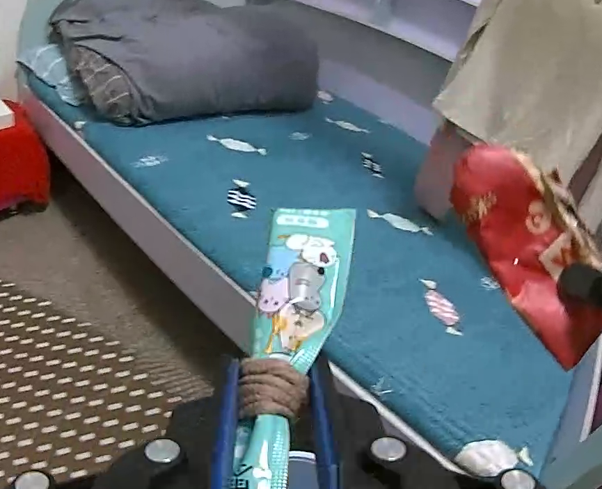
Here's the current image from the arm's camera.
Find the distance between the spot at [115, 37] and the camera. Use cm. Reply in plain English.

Relative to the camera, the spot at [115, 37] sits at a depth of 107.9 cm.

Is the distance from the camera to the spot at [21, 363] smaller than the distance from the camera to the spot at [574, 73]?

Yes.

Depth comparison between the spot at [528, 15] and the spot at [540, 294]: which is farther? Reply in plain English.

Given the spot at [528, 15] and the spot at [540, 294], the farther one from the lens is the spot at [528, 15].

Depth of the spot at [356, 134] from the viewer, in cm? Reply in plain English.

From the viewpoint of this photo, the spot at [356, 134] is 156.2 cm away.

Check whether the distance from the camera to the spot at [396, 88] is below 340 cm.

Yes.

What's the spatial distance between the spot at [574, 73] and the spot at [356, 134], in cm? Reply in plain English.

The spot at [356, 134] lies at a distance from the spot at [574, 73] of about 95.5 cm.

